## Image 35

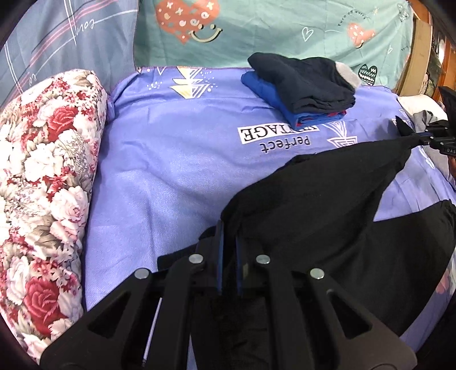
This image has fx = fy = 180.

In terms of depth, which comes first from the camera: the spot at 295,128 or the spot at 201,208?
The spot at 201,208 is closer to the camera.

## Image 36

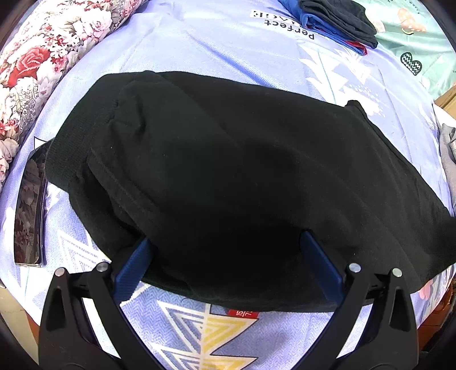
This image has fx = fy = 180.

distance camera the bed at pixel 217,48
Looks like 19.0 cm.

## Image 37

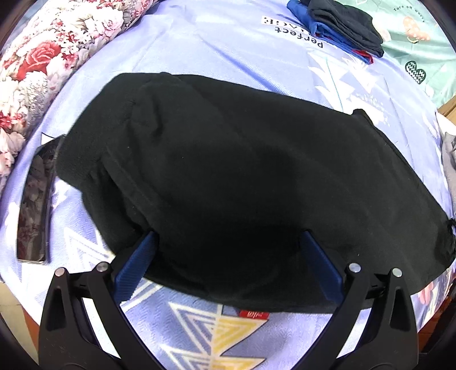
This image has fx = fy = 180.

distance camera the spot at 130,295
Looks like 6.2 cm.

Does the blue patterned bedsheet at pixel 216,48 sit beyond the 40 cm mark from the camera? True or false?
false

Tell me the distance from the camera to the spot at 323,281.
Approximately 7.0 cm.

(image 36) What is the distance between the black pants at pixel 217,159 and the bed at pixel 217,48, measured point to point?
Straight line: 18.6 cm.

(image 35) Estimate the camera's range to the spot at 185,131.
Roughly 30.3 cm from the viewpoint.

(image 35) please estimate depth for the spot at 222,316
Roughly 14.3 cm from the viewpoint.

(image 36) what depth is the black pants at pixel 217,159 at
11.2 cm, roughly.

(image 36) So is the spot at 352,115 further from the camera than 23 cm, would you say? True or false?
false

